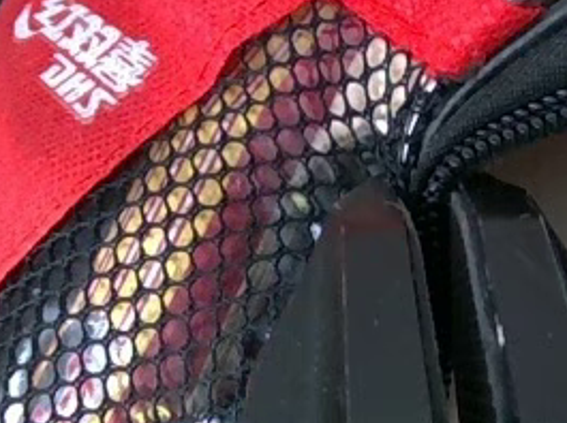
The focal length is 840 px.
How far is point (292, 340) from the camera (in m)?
0.068
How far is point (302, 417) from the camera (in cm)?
6.2
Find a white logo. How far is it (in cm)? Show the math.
Pixel: (99, 63)
Edge pixels: (46, 84), (104, 21)
Apparent size = √((104 − 46)² + (84 − 21)²) = 86 px
Real size ≈ 1.4 cm
Distance from the camera = focal length × real size / apparent size = 840 × 1.4 / 86 = 13.7 cm
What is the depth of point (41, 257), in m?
0.125
